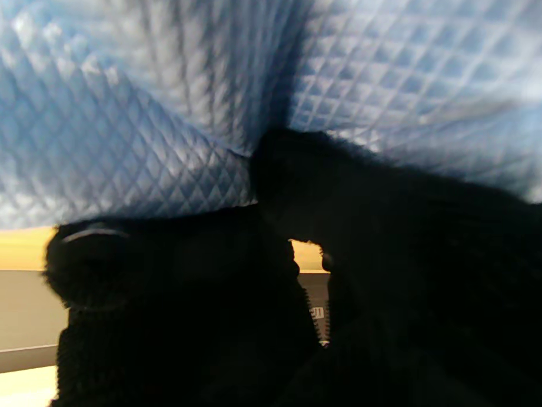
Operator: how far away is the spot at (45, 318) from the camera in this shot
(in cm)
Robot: 43.3 centimeters
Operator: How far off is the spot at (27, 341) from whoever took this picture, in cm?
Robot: 41.9 centimeters
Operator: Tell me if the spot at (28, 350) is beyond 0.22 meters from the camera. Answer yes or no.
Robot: Yes
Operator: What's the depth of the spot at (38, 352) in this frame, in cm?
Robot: 41.8 centimeters
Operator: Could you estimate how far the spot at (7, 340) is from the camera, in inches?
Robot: 16.2 inches
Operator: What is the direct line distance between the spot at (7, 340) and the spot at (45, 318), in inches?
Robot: 1.9 inches
